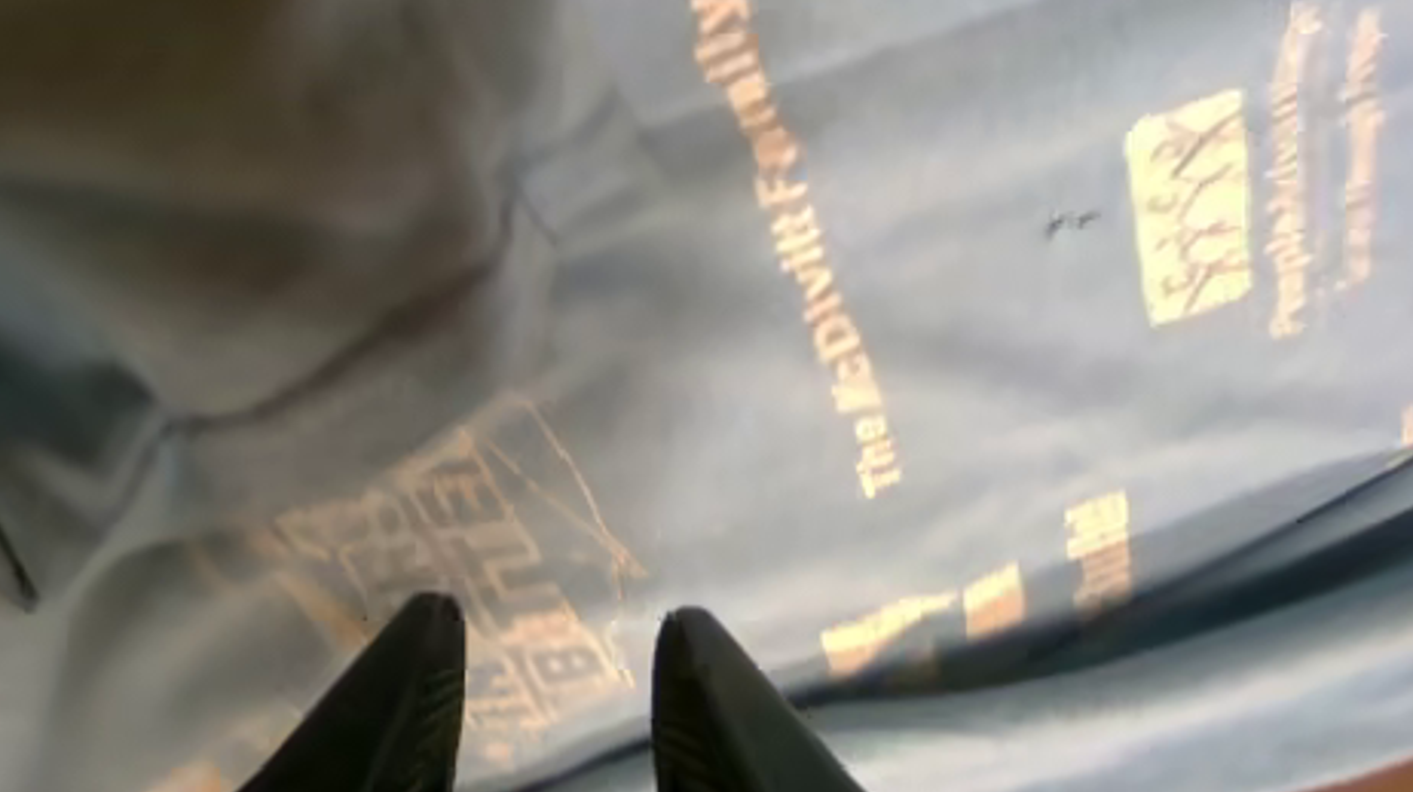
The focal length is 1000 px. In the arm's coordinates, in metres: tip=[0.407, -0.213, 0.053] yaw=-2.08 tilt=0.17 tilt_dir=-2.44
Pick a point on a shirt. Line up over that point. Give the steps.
Shirt: at (958, 111)
Where the gripper would land: (503, 327)
Error right in the image ≈ 0.066 m
Error up in the image ≈ 0.030 m
Image right, in the arm's axes = (cos(yaw), sin(yaw)) = (cos(-2.08), sin(-2.08)) = (-0.487, -0.873)
Image up, in the arm's axes = (-sin(yaw), cos(yaw)) = (0.873, -0.487)
Move = error right × image right + error up × image up = 0.066 × (-0.487, -0.873) + 0.030 × (0.873, -0.487) = (-0.006, -0.072) m
Goal = tip + move = (0.407, -0.213) + (-0.006, -0.072) = (0.401, -0.285) m
Length of the move = √((-0.006)² + (-0.072)²) = 0.072 m
Lined up before the move (within 0.02 m)? 0.072 ≥ 0.02, so no
